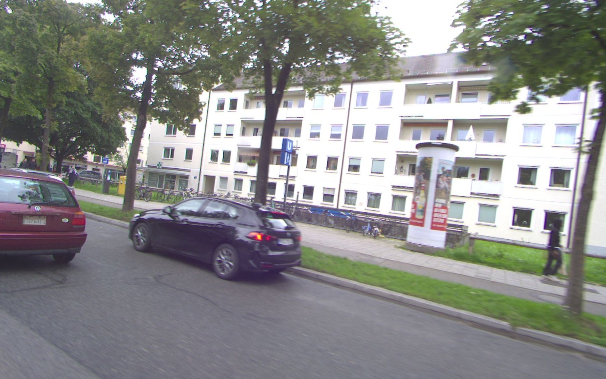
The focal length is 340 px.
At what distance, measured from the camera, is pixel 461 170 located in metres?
31.2

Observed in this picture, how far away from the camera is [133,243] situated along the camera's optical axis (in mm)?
7632

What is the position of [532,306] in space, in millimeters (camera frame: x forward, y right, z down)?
(6318, 4315, 2124)

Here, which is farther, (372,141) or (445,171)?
(372,141)

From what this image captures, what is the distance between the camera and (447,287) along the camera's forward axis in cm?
738

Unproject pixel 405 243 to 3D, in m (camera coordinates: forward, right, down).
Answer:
(15.11, 4.62, 2.32)

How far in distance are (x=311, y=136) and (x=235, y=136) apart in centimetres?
904

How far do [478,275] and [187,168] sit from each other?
37.6m

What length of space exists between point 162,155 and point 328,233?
114 feet

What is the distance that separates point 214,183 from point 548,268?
3691 centimetres

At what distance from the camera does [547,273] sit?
10013 millimetres

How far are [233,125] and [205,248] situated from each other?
33.7 meters

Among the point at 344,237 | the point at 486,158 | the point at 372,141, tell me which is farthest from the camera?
the point at 372,141

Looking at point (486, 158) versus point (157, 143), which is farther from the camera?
point (157, 143)

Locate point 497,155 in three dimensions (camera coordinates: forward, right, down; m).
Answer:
(25.48, 14.54, -2.39)

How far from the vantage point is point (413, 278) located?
7814 millimetres

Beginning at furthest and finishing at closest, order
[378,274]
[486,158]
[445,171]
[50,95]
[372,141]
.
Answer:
[372,141] > [486,158] > [50,95] > [445,171] > [378,274]

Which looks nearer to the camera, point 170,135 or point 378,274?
point 378,274

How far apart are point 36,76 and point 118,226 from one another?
456 inches

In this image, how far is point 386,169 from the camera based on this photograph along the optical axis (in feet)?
96.8

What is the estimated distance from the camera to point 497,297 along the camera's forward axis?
697cm

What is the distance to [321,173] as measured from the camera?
3245 centimetres

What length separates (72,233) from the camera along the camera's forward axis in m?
4.75
